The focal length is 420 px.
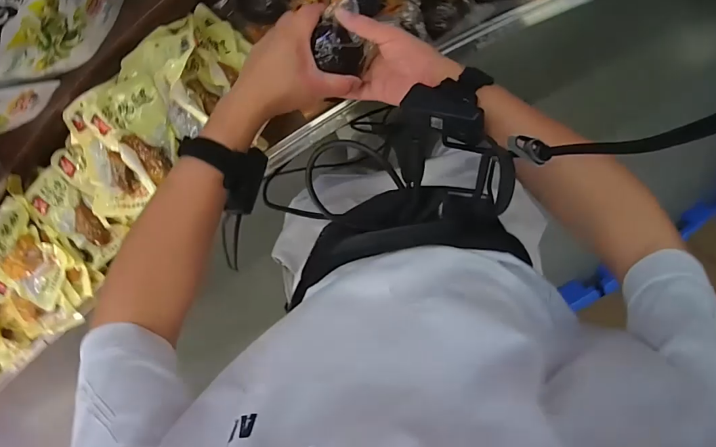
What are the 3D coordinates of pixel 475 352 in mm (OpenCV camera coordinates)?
(74, 76, 241)

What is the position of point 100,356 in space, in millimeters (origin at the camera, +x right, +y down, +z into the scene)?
(-177, 87, 236)

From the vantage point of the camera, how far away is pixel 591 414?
0.572 ft

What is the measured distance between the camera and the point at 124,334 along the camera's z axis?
0.830 feet

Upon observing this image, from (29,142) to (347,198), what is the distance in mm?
504

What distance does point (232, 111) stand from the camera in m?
0.356

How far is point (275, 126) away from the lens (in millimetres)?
636

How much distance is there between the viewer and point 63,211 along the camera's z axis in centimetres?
59.3

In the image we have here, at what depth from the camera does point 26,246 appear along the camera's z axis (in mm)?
576

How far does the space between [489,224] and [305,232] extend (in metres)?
0.257

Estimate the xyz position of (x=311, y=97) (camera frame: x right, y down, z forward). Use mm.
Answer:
(-41, -124, 391)

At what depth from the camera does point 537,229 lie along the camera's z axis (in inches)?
20.46

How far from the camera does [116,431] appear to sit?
0.648 ft

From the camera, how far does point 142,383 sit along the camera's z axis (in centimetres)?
23.3
